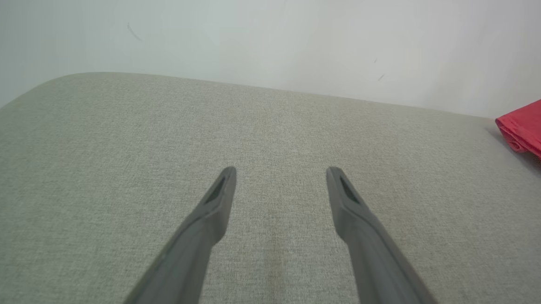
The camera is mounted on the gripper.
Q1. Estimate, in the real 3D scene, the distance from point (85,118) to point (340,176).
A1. 29.0 centimetres.

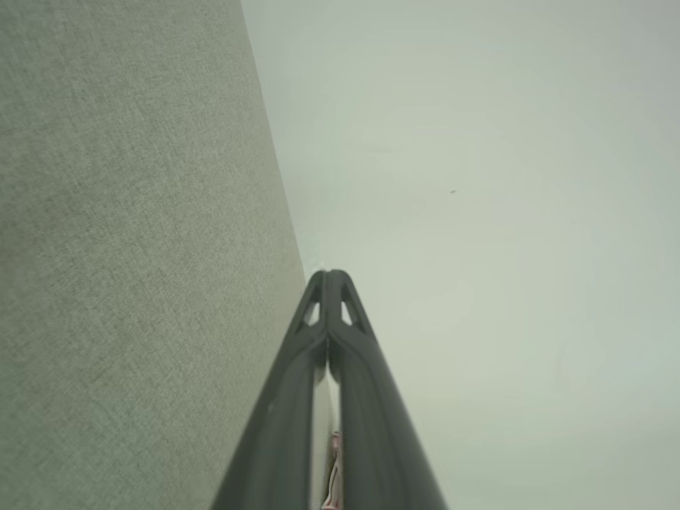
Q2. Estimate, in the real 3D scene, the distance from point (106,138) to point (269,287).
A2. 16.5 centimetres.

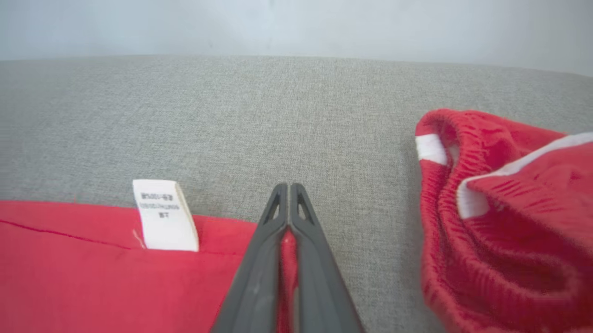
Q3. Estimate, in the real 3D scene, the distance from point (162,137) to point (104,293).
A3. 10.0 centimetres.

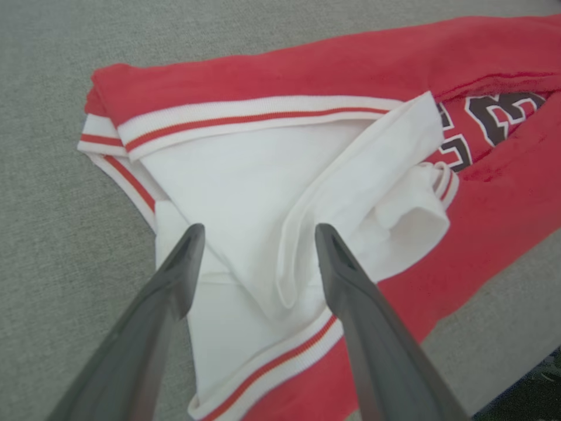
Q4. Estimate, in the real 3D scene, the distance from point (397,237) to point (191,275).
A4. 8.8 centimetres.

